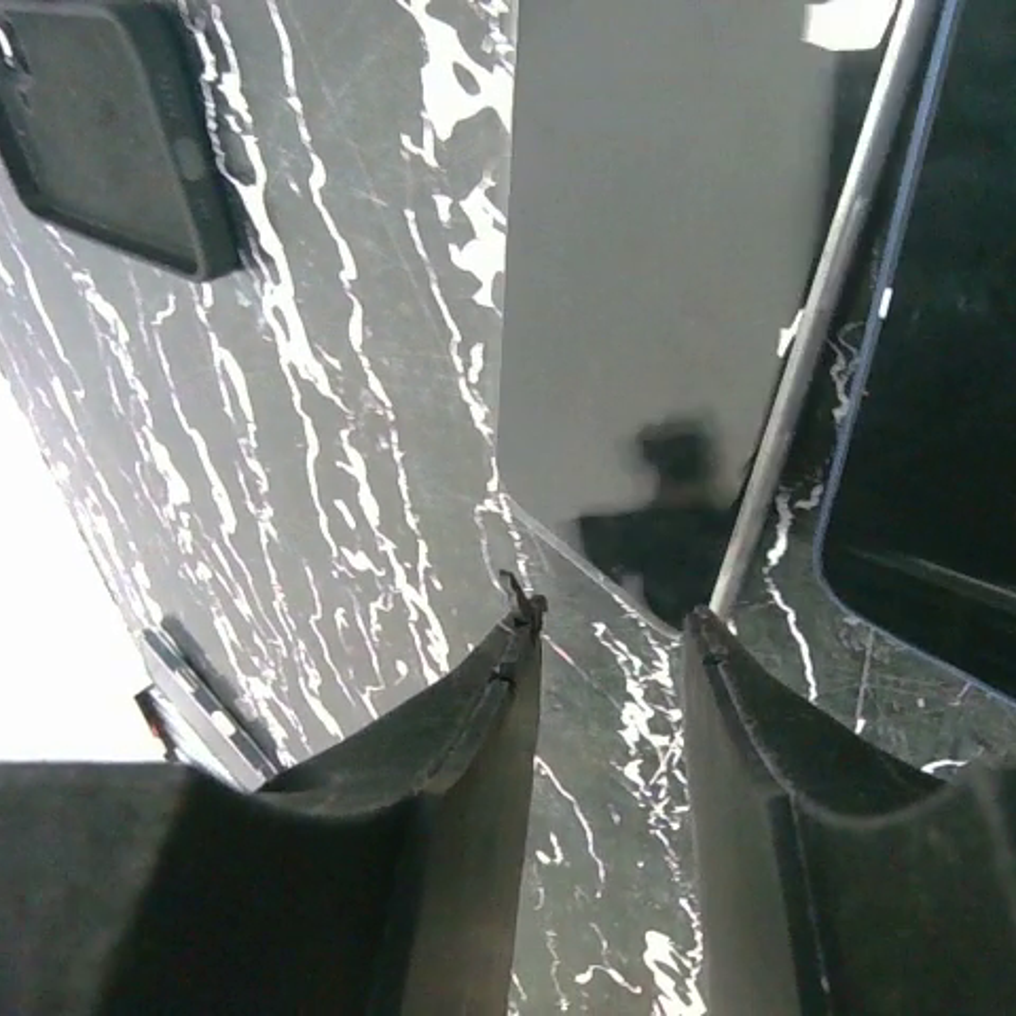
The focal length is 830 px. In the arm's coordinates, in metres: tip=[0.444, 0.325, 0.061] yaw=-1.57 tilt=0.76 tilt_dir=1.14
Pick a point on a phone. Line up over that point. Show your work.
Phone: at (650, 255)
Where the gripper would land: (729, 537)
Error right in the picture ≈ -0.021 m
Error up in the picture ≈ 0.055 m
Picture right, in the arm's axes = (cos(yaw), sin(yaw)) = (cos(-1.57), sin(-1.57)) = (0.001, -1.000)
Picture up, in the arm's axes = (-sin(yaw), cos(yaw)) = (1.000, 0.001)
Move = error right × picture right + error up × picture up = -0.021 × (0.001, -1.000) + 0.055 × (1.000, 0.001) = (0.055, 0.021) m
Target = tip + move = (0.444, 0.325) + (0.055, 0.021) = (0.499, 0.346) m
Length of the move = √(0.055² + 0.021²) = 0.059 m
Already lined up (within 0.02 m)? 0.059 ≥ 0.02, so no
